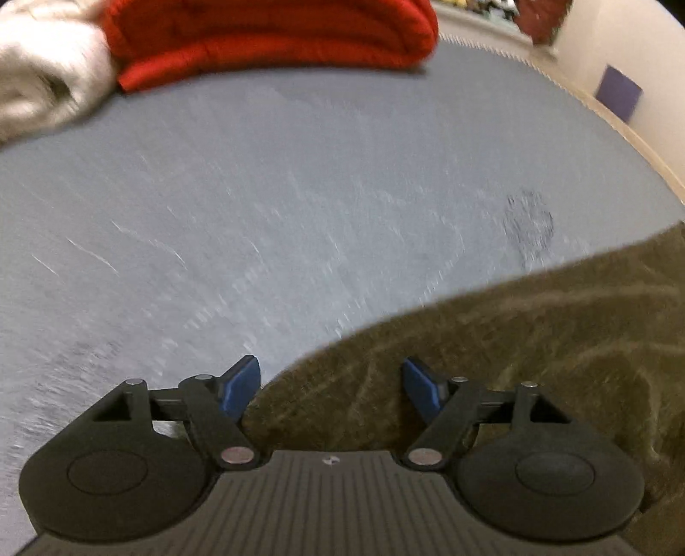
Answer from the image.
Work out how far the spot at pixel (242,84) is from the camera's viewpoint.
378 mm

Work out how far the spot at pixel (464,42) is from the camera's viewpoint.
840 mm

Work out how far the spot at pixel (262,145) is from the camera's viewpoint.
276 mm

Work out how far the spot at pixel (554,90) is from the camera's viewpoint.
695 mm

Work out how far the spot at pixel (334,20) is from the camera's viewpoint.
363 mm

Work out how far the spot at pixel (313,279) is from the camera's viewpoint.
193 mm

